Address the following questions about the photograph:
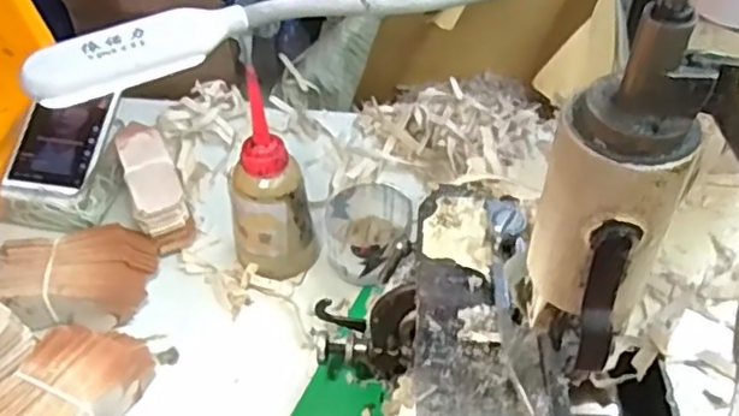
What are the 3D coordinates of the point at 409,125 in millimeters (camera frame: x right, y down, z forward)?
(38, -78, 677)

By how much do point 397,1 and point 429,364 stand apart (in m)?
0.187

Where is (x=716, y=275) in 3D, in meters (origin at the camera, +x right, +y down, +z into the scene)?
(0.197, 0.039, 0.407)

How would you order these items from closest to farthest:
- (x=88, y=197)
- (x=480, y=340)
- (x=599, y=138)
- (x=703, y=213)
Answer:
(x=599, y=138) < (x=480, y=340) < (x=703, y=213) < (x=88, y=197)

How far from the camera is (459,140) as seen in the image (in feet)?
2.136

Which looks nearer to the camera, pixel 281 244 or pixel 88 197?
pixel 281 244

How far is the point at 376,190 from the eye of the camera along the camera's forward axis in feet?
1.947

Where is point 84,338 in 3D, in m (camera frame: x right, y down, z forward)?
(-0.201, 0.092, 0.508)

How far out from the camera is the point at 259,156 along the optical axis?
514 millimetres

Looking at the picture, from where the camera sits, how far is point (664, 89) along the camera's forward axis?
0.235 metres

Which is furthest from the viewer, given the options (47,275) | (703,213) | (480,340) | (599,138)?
(47,275)

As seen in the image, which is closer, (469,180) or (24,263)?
(469,180)

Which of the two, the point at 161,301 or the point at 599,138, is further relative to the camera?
the point at 161,301

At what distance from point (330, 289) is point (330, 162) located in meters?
0.143

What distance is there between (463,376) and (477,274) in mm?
67

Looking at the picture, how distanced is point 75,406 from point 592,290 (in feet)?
1.134

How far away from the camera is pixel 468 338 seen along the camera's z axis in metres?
0.389

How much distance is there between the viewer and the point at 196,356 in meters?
0.540

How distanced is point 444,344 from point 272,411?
174mm

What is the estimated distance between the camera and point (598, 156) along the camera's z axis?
244 millimetres

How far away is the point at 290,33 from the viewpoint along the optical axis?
1846 millimetres

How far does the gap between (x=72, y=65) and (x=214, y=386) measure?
311 millimetres

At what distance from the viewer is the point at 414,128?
2.216 ft
